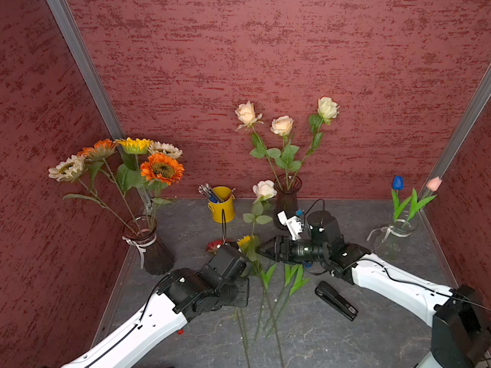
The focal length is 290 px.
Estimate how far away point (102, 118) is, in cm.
94.6
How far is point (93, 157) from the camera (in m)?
0.75
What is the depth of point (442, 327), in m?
0.45
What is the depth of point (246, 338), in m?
0.87
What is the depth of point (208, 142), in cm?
105.0
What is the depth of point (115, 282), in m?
1.04
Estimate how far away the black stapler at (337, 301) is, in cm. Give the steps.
Edge pixels: (318, 285), (356, 317)
True size ≈ 15.2 cm
Size in the image = √((356 − 318)² + (317 − 285)²) = 50 px
Distance from the camera = focal length × true size ÷ size in the image = 290 × 15.2 ÷ 50 = 88.2 cm
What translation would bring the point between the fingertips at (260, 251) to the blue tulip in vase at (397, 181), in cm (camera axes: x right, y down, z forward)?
41.9, -20.8, 10.0
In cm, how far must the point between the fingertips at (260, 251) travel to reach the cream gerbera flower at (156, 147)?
41.2
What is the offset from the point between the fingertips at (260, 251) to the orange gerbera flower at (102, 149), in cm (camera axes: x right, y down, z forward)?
-41.0, -27.0, -3.6
